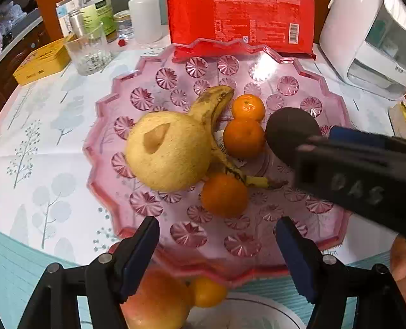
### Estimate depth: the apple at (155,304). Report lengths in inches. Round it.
around 4 inches

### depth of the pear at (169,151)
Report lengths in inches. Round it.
around 5 inches

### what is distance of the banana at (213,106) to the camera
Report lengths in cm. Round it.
around 21 centimetres

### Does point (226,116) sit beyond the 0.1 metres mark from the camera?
yes

